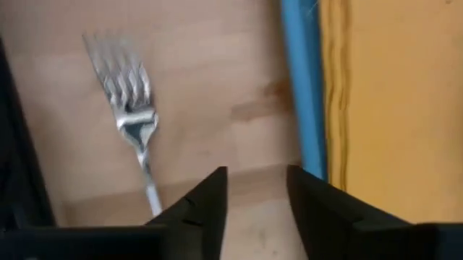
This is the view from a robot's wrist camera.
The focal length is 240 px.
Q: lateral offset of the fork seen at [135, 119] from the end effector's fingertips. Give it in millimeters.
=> Lining my fingers up with the fork seen at [135, 119] takes a sideways move of 70 mm to the left.
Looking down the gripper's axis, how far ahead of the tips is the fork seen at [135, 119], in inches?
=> For the fingertips to be even with the fork seen at [135, 119], the arm must advance 1.6 in.
